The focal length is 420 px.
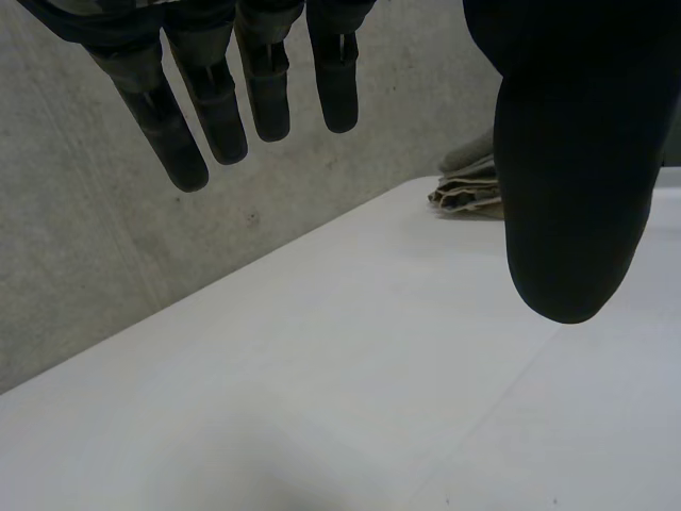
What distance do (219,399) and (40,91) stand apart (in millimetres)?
475

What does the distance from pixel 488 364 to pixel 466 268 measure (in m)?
0.182

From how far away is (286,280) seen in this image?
635 millimetres

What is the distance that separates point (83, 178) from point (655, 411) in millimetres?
687

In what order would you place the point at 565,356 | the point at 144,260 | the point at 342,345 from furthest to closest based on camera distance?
the point at 144,260 > the point at 342,345 > the point at 565,356

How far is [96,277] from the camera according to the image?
61.6 cm

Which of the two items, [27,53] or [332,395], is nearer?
[332,395]

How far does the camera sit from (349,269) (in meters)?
0.604

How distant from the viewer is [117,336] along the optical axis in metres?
0.629

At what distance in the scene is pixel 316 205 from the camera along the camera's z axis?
0.847 m

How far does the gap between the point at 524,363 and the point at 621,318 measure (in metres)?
0.098

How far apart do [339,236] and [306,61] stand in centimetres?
34.1

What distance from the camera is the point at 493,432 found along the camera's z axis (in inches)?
11.13

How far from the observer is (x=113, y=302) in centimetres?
63.5

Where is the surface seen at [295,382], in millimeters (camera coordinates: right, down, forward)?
(-44, 117, 396)

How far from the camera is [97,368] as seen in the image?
1.782 feet

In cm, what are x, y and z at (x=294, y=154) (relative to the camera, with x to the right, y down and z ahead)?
(-9.0, -19.9, 79.9)

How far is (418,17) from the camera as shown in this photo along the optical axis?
95.1cm

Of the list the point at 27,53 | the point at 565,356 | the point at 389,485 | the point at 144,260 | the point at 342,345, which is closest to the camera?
the point at 389,485

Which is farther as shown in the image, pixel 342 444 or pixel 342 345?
pixel 342 345

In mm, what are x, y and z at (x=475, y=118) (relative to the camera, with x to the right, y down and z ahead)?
(365, -383, 1136)

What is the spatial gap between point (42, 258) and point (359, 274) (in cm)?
43.8

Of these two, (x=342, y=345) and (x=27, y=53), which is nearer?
(x=342, y=345)
